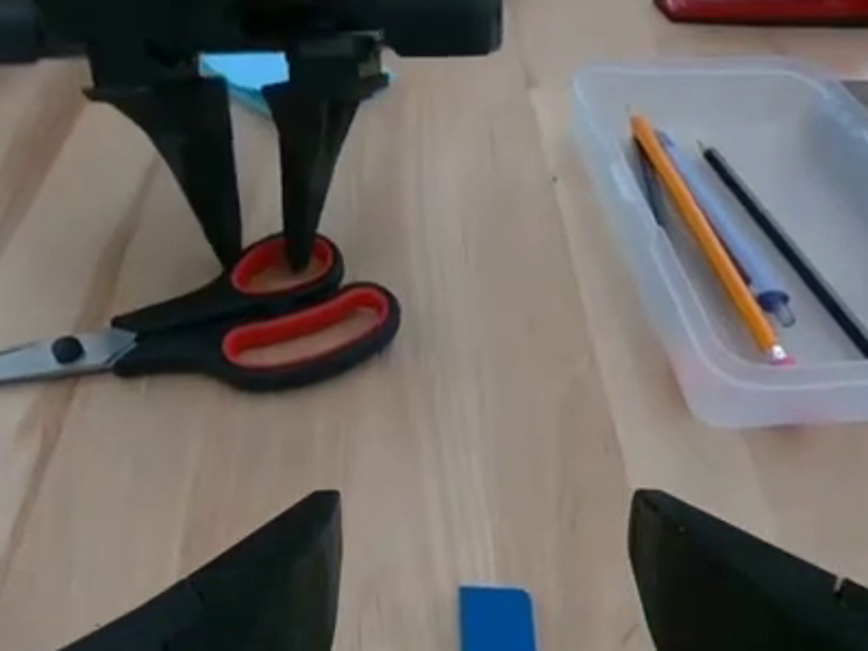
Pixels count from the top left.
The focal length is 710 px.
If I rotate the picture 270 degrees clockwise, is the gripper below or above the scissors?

Above

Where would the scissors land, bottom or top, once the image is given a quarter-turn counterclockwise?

Bottom

